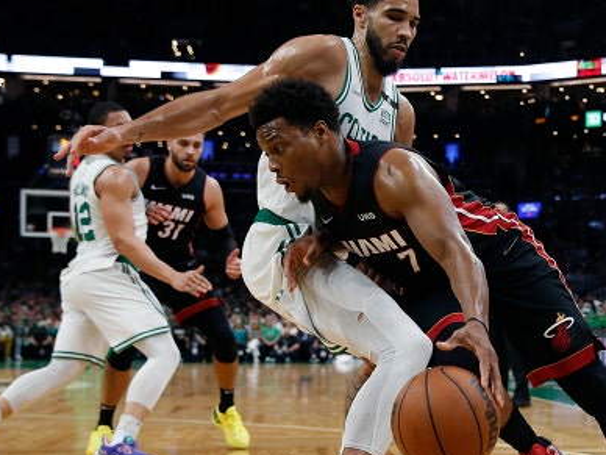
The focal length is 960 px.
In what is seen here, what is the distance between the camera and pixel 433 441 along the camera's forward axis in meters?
2.87

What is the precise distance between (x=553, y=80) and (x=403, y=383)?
3261cm

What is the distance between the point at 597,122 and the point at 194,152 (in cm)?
3066

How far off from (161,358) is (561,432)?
299 cm

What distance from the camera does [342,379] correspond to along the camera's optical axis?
14.3 metres

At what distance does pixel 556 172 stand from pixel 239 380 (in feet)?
80.5

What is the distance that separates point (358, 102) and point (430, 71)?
32.2 meters

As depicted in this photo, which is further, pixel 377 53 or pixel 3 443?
pixel 3 443

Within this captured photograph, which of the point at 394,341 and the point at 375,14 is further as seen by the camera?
the point at 375,14

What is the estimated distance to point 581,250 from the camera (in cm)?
3067

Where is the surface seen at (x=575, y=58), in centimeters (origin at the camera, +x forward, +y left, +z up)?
(3355, -970, 601)

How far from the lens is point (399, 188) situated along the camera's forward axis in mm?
3017

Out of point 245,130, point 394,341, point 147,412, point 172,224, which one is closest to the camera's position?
point 394,341

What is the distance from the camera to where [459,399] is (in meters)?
2.85

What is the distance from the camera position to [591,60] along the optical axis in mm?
32993

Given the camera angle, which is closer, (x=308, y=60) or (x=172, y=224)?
(x=308, y=60)

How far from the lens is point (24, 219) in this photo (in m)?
20.9

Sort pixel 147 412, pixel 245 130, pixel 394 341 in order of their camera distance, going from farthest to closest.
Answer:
pixel 245 130
pixel 147 412
pixel 394 341

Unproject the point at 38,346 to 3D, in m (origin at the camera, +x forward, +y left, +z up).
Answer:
(22.65, 6.15, -2.76)

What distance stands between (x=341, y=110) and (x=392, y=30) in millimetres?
390

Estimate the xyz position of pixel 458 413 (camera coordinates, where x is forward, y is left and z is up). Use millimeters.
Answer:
(2839, -465, -556)

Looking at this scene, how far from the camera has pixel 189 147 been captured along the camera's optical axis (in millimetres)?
5935

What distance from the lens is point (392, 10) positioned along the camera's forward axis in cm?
369
